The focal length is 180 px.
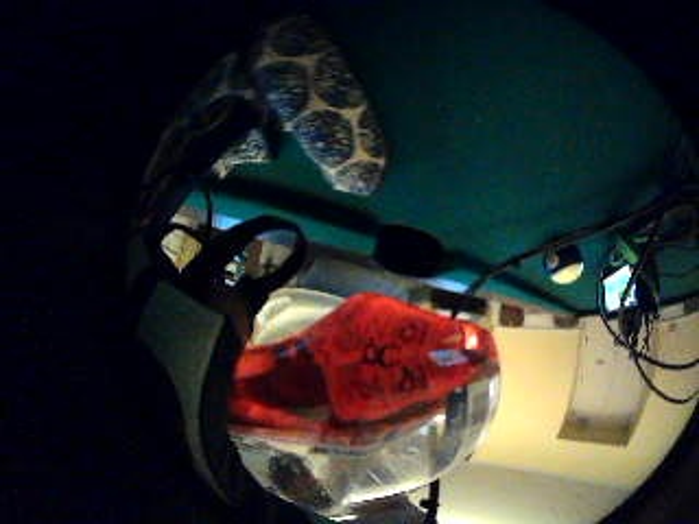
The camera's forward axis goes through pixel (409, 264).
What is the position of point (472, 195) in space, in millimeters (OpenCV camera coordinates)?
(57, -63, 150)

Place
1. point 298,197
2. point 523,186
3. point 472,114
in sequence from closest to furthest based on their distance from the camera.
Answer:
point 472,114, point 523,186, point 298,197

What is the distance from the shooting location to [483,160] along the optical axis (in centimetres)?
11.1

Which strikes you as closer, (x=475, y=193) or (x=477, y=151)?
(x=477, y=151)

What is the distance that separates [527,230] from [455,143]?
12.7 cm

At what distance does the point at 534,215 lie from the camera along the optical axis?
0.14m

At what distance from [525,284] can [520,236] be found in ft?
0.57

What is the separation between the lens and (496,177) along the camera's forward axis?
0.401 ft

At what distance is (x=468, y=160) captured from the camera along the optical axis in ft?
0.38

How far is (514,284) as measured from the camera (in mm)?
293

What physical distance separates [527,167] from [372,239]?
18.8cm

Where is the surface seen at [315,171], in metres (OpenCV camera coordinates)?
(-0.091, -0.090, 0.142)

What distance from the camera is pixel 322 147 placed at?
81 mm

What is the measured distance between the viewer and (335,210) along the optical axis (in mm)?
196

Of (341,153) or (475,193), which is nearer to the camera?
(341,153)

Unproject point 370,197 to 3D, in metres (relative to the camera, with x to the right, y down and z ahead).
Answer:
(-0.042, -0.070, 0.177)

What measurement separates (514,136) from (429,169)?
0.07m

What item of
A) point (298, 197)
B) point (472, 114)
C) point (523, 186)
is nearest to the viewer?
point (472, 114)

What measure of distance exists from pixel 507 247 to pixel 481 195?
9.8 cm

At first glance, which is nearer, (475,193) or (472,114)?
(472,114)

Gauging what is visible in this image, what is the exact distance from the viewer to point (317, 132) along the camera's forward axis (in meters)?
0.07

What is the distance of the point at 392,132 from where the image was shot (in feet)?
0.34

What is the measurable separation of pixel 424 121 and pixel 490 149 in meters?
0.05
